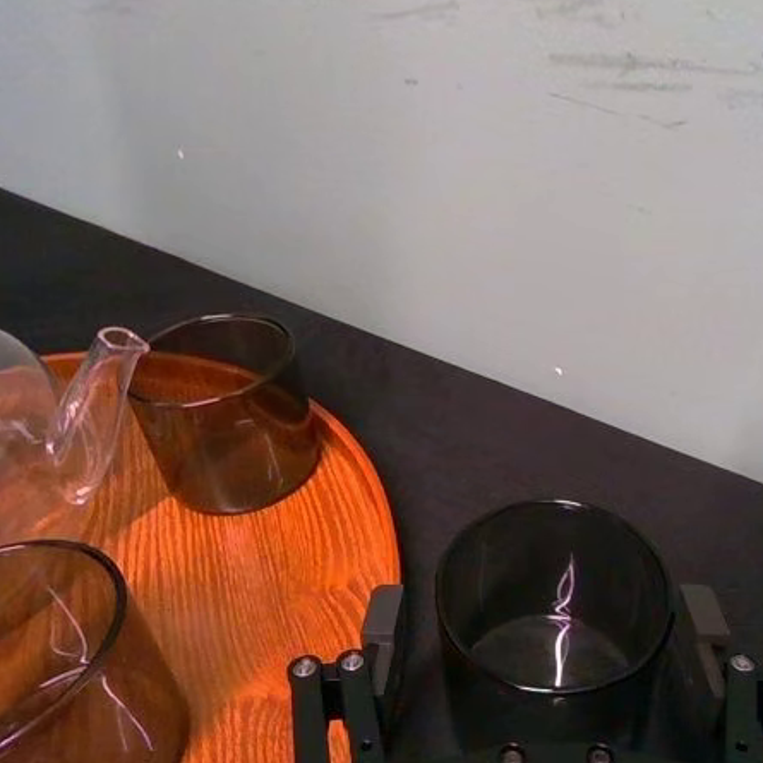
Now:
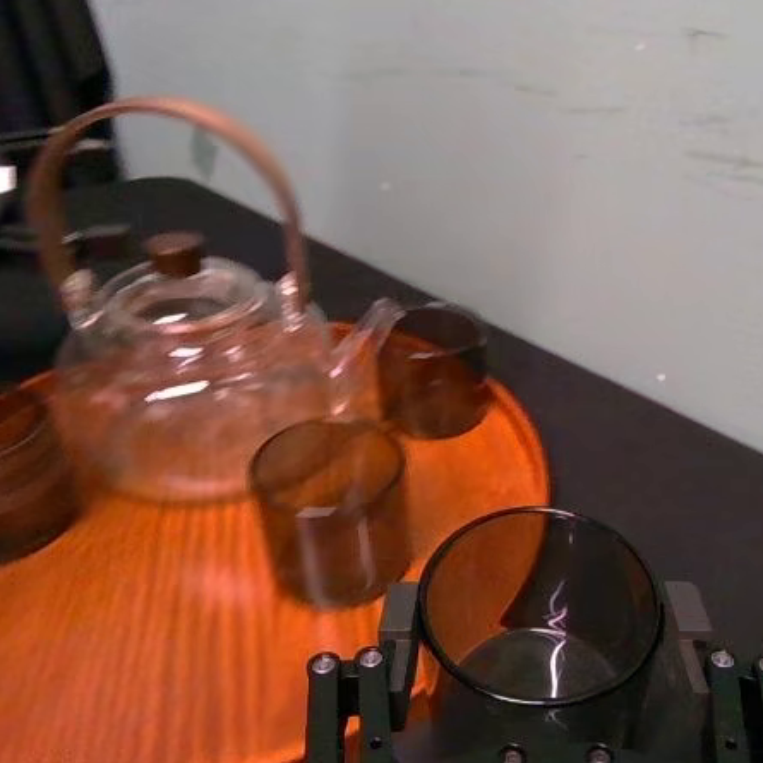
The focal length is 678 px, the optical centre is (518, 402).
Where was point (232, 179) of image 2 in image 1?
[1, 164]
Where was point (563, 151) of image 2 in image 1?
[386, 78]
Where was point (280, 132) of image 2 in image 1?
[39, 96]
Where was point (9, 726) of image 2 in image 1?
out of view
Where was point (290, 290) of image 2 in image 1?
out of view
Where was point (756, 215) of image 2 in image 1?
[657, 138]
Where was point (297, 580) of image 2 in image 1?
out of view
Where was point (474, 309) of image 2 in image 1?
[316, 303]
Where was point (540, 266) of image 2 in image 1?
[386, 240]
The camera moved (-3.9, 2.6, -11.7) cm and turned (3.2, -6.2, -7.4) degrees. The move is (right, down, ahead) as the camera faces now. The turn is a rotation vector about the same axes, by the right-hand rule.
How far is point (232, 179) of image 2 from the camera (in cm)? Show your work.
Match in image 1: (1, 164)
Lens distortion: small
Without the rotation = (1, 164) rotated by (-3.2, 6.2, 7.4) degrees = (145, 166)
Parallax in x = 145 - 232 = -87 px
Pixels from centre = 145 - 518 = -373 px
Depth = (focal length * move right - pixels from centre * move ahead) / parallax = (678 * (-3.9) - (-373) * (-11.7)) / (-87) = (-2644.2 - 4364.1) / (-87) = -7008.3 / (-87) = 80.6 cm
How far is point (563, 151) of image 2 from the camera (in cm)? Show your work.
Match in image 1: (386, 78)
Lens distortion: small
Without the rotation = (386, 78) rotated by (-3.2, 6.2, 7.4) degrees = (502, 118)
Parallax in x = 502 - 563 = -61 px
Pixels from centre = 502 - 518 = -16 px
Depth = (focal length * move right - pixels from centre * move ahead) / parallax = (678 * (-3.9) - (-16) * (-11.7)) / (-61) = (-2644.2 - 187.2) / (-61) = -2831.4 / (-61) = 46.4 cm
